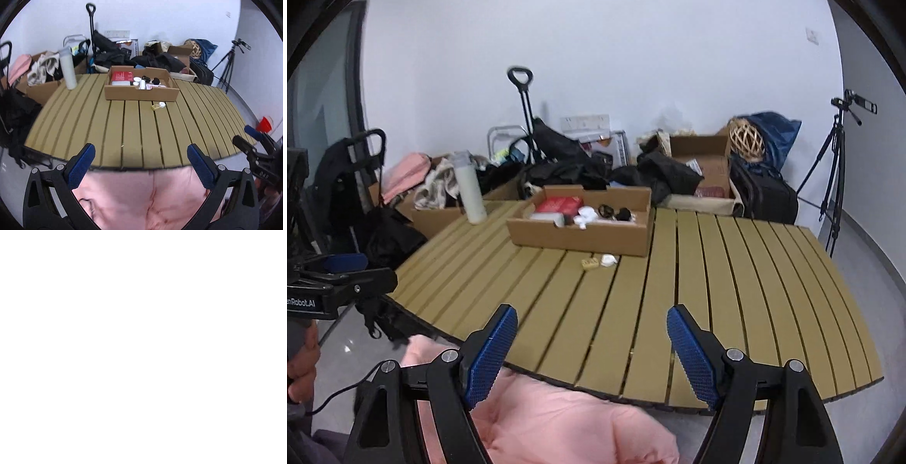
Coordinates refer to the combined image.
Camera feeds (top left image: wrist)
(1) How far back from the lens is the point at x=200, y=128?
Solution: Roughly 39.1 centimetres.
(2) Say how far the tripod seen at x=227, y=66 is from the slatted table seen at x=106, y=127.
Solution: It comes to 140.0 centimetres.
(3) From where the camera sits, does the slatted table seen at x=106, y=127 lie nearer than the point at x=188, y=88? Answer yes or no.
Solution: yes
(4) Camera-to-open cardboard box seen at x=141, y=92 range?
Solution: It's roughly 43.0 centimetres from the lens.
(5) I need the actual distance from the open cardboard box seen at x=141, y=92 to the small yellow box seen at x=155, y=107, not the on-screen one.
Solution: 7.9 centimetres or so.
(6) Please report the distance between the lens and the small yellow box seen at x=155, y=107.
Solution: That's 42.9 centimetres.
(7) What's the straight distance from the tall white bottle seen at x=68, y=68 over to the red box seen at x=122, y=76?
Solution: Looks like 27.9 centimetres.
